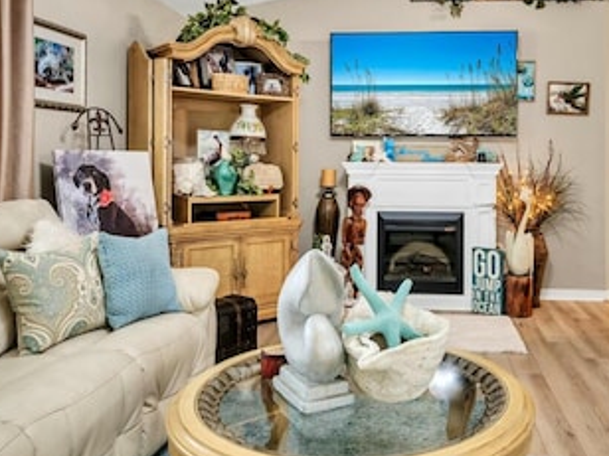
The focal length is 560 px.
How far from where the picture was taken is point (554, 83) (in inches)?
169

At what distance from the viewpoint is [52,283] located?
2.22m

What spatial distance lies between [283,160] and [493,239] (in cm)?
173

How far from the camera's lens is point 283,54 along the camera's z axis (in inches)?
153

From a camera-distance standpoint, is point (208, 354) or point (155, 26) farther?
point (155, 26)

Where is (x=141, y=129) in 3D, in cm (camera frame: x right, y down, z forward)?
(-97, -63, 372)

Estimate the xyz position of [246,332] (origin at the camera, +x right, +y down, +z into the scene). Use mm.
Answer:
(-263, 518, 3057)

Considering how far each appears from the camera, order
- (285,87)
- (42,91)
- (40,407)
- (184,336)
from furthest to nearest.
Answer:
(285,87)
(42,91)
(184,336)
(40,407)

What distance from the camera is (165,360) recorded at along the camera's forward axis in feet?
7.28

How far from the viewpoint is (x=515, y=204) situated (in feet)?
14.2

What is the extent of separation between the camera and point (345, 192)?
479 cm

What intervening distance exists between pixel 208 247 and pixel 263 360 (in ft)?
6.43

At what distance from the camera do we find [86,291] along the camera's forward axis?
2.30 meters

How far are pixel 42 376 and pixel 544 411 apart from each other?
1954 millimetres

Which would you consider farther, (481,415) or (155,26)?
(155,26)

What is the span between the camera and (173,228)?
3.54 m

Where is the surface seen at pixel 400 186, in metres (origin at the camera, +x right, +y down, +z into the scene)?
(0.79, -0.34, 4.44)

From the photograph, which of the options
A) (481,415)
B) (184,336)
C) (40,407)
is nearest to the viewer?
(481,415)

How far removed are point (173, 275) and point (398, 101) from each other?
2666 mm

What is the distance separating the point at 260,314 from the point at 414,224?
1374 mm

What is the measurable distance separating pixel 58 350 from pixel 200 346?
570 mm

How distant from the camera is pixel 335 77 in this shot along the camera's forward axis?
466 cm

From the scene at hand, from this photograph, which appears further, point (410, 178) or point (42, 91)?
point (410, 178)
